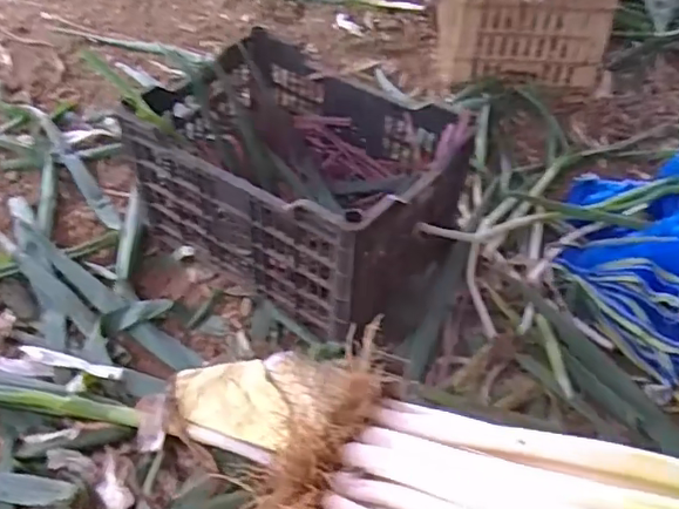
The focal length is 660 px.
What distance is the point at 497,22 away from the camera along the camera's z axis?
140.4 centimetres

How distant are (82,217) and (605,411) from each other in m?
0.912

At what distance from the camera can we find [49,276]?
3.471ft

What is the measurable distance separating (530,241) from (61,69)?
1141 millimetres

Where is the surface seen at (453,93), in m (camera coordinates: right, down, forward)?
(0.258, -0.366, 1.499)

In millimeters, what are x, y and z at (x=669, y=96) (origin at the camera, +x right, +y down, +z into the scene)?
(740, -355, 1498)

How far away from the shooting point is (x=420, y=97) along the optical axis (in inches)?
60.22

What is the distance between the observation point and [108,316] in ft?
3.291

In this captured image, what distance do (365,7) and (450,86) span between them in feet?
1.444

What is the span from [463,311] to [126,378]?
20.69 inches

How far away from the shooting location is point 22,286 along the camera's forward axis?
1.053 m

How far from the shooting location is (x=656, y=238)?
1.049m

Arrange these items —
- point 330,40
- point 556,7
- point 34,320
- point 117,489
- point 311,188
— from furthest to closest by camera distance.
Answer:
1. point 330,40
2. point 556,7
3. point 311,188
4. point 34,320
5. point 117,489

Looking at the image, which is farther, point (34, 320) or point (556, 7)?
point (556, 7)

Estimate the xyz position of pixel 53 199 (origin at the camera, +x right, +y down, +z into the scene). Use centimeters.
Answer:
(-52.8, -10.1, 119.8)

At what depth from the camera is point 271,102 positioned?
3.926ft

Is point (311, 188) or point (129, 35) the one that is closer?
point (311, 188)

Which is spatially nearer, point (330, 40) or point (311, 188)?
point (311, 188)

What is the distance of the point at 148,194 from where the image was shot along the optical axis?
3.631 ft

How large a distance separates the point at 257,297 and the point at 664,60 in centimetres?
117.6

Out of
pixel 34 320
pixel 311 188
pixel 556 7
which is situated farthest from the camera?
pixel 556 7

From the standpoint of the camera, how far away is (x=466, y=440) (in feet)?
1.768

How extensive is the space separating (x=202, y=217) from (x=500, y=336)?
50.1 cm
